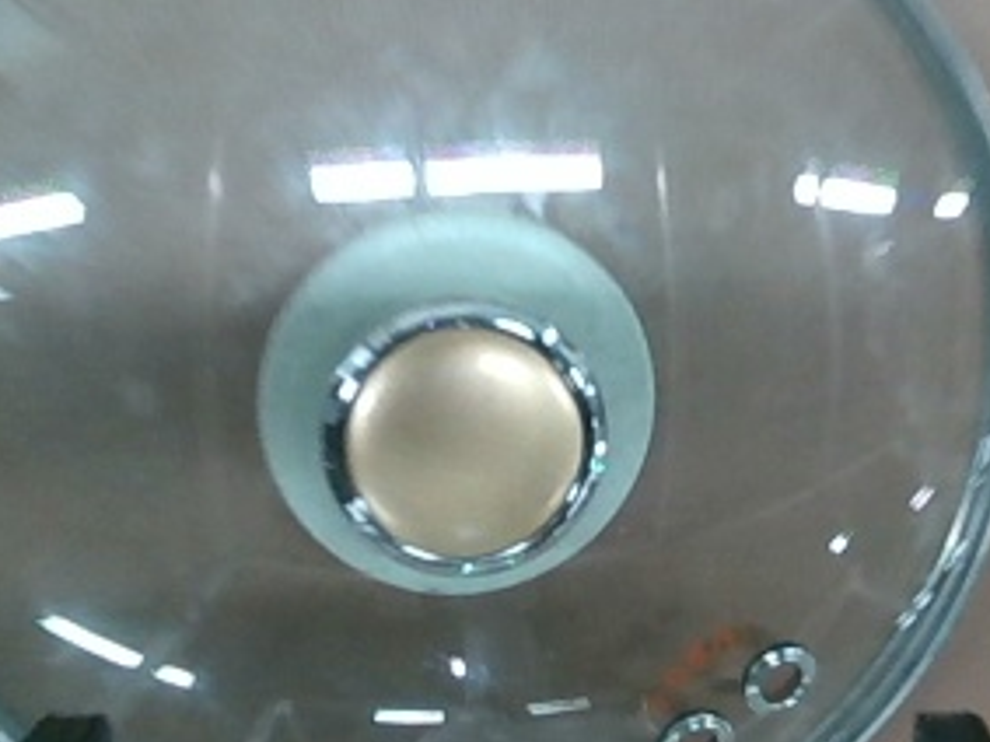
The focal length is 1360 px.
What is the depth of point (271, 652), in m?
0.27
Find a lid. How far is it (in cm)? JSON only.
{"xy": [425, 260], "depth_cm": 23.6}
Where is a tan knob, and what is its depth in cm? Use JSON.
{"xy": [463, 435], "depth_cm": 22.1}
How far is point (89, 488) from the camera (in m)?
0.27
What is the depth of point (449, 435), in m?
0.22
